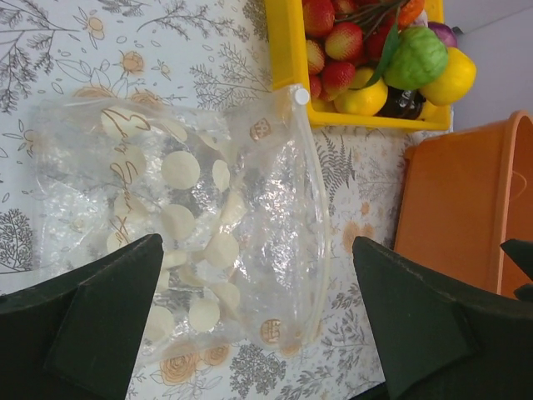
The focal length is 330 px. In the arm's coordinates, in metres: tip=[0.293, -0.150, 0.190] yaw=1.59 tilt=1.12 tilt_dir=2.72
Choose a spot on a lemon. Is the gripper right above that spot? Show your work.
Lemon: pixel (365, 102)
Going straight down, the gripper lands at: (127, 234)
Offset right in the image: about 0.264 m
Offset up in the image: about 0.163 m
Image right, in the arm's axes = (cos(yaw), sin(yaw)) = (cos(1.59), sin(1.59)) = (-0.019, 1.000)
Image up, in the arm's axes = (-sin(yaw), cos(yaw)) = (-1.000, -0.019)
Move = offset right * image right + offset up * image up = 0.264 * (-0.019, 1.000) + 0.163 * (-1.000, -0.019) = (-0.168, 0.261) m
Goal = tip + move = (0.293, -0.150) + (-0.168, 0.261) = (0.125, 0.111) m
Distance to move = sqrt((-0.168)^2 + 0.261^2) = 0.310 m
Lined up (within 0.02 m)? 0.310 >= 0.02, so no
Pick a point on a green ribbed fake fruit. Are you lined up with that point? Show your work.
Green ribbed fake fruit: pixel (419, 62)
Going straight down, the gripper lands at: (127, 234)
Offset right in the image: about 0.278 m
Offset up in the image: about 0.196 m
Image right, in the arm's axes = (cos(yaw), sin(yaw)) = (cos(1.59), sin(1.59)) = (-0.019, 1.000)
Image up, in the arm's axes = (-sin(yaw), cos(yaw)) = (-1.000, -0.019)
Move = offset right * image right + offset up * image up = 0.278 * (-0.019, 1.000) + 0.196 * (-1.000, -0.019) = (-0.201, 0.274) m
Goal = tip + move = (0.293, -0.150) + (-0.201, 0.274) = (0.092, 0.124) m
Distance to move = sqrt((-0.201)^2 + 0.274^2) = 0.340 m
Lined up (within 0.02 m)? 0.340 >= 0.02, so no
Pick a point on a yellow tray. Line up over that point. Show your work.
Yellow tray: pixel (284, 12)
Going straight down, the gripper lands at: (127, 234)
Offset right in the image: about 0.140 m
Offset up in the image: about 0.235 m
Image right, in the arm's axes = (cos(yaw), sin(yaw)) = (cos(1.59), sin(1.59)) = (-0.019, 1.000)
Image up, in the arm's axes = (-sin(yaw), cos(yaw)) = (-1.000, -0.019)
Move = offset right * image right + offset up * image up = 0.140 * (-0.019, 1.000) + 0.235 * (-1.000, -0.019) = (-0.238, 0.136) m
Goal = tip + move = (0.293, -0.150) + (-0.238, 0.136) = (0.055, -0.014) m
Distance to move = sqrt((-0.238)^2 + 0.136^2) = 0.274 m
Lined up before the move (within 0.02 m)? 0.274 >= 0.02, so no
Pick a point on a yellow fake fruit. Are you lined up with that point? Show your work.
Yellow fake fruit: pixel (454, 83)
Going straight down, the gripper lands at: (127, 234)
Offset right in the image: about 0.389 m
Offset up in the image: about 0.203 m
Image right, in the arm's axes = (cos(yaw), sin(yaw)) = (cos(1.59), sin(1.59)) = (-0.019, 1.000)
Image up, in the arm's axes = (-sin(yaw), cos(yaw)) = (-1.000, -0.019)
Move = offset right * image right + offset up * image up = 0.389 * (-0.019, 1.000) + 0.203 * (-1.000, -0.019) = (-0.210, 0.385) m
Goal = tip + move = (0.293, -0.150) + (-0.210, 0.385) = (0.083, 0.235) m
Distance to move = sqrt((-0.210)^2 + 0.385^2) = 0.439 m
Lined up (within 0.02 m)? 0.439 >= 0.02, so no
